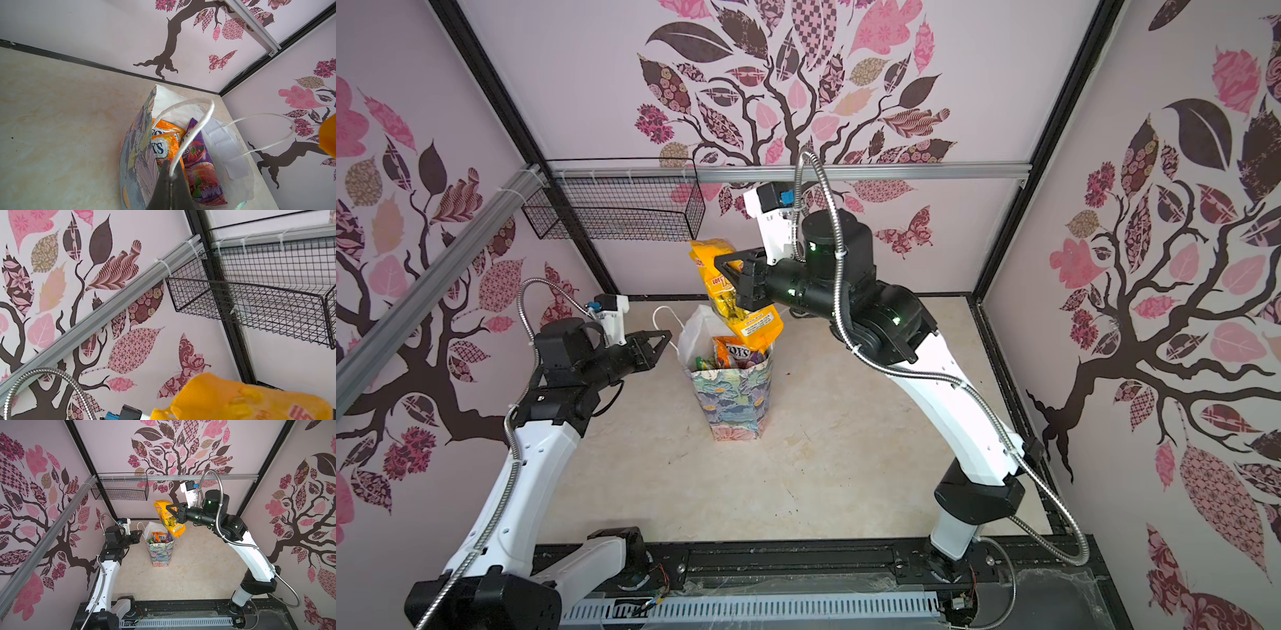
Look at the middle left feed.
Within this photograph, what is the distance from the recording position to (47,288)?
1.899 feet

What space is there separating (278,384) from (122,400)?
1.505 ft

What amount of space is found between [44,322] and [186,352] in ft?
1.262

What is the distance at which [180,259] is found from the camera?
2.348 ft

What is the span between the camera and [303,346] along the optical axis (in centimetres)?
74.2

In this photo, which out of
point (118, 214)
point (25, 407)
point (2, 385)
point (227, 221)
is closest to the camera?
point (2, 385)

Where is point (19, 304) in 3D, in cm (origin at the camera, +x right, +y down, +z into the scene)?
(-28.9, -1.7, 55.1)

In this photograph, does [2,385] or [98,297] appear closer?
[2,385]

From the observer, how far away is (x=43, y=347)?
582 mm

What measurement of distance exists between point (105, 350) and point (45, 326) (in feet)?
0.477

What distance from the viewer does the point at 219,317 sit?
805 mm

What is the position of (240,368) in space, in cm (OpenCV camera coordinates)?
(21.6, 15.7, 91.5)

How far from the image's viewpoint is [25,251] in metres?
0.551

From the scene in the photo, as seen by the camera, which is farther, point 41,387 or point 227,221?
point 227,221

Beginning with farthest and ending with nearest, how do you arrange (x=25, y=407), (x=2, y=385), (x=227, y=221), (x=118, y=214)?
(x=227, y=221) → (x=118, y=214) → (x=25, y=407) → (x=2, y=385)

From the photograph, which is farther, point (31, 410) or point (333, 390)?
point (333, 390)

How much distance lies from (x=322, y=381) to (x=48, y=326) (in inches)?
25.66

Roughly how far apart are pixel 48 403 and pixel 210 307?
1.492 ft

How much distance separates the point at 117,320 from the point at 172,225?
0.245 metres

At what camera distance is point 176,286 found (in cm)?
72.2

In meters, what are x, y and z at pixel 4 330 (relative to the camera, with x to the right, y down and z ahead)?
(-0.316, 0.029, 0.539)

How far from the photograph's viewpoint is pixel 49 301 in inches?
22.95

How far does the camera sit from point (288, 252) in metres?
0.629
